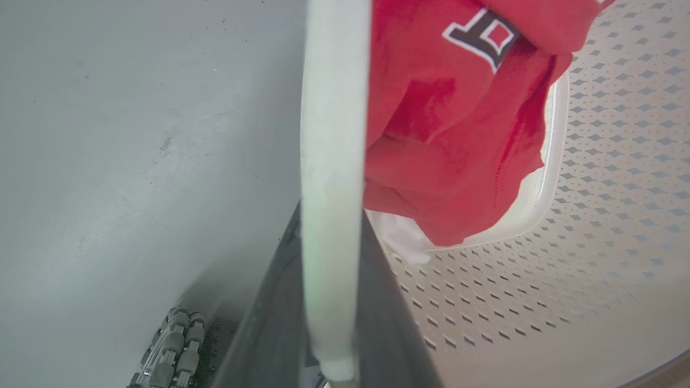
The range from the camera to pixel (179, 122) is 361 millimeters.
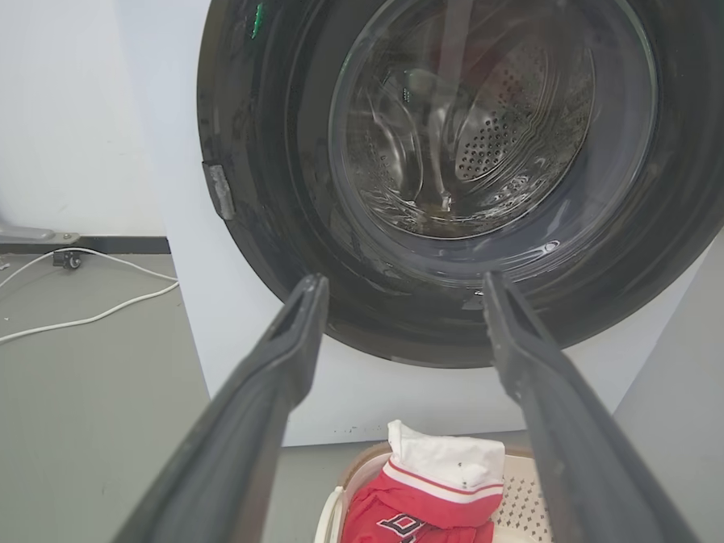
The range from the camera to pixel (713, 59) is 281 millimeters.
